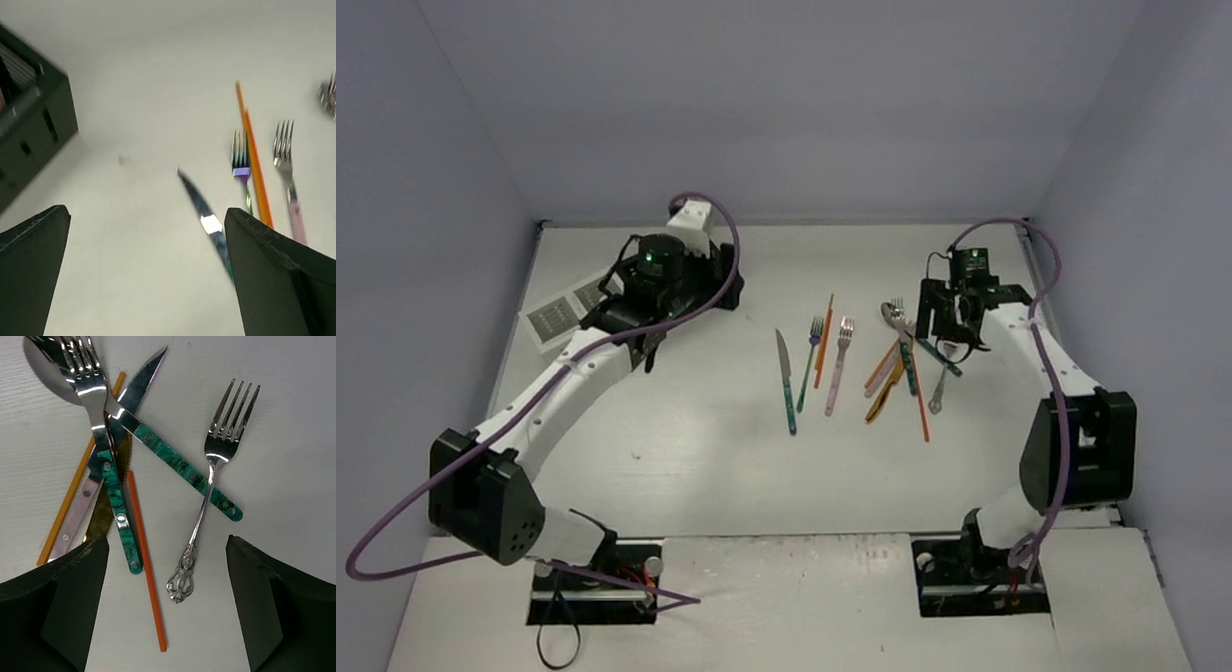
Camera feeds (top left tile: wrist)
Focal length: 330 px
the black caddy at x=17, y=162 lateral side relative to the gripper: left
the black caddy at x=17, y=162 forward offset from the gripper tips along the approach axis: 4.5 in
